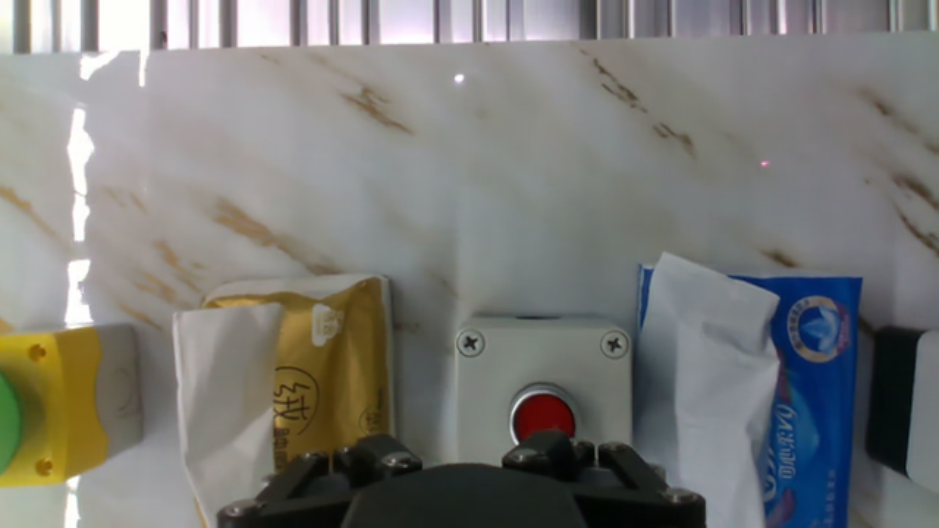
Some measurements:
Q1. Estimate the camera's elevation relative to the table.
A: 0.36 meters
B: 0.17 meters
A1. A

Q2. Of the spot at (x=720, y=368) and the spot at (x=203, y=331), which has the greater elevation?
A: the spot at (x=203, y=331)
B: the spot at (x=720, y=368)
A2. A

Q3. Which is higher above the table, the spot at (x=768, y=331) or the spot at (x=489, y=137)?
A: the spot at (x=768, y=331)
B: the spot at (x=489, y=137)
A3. A

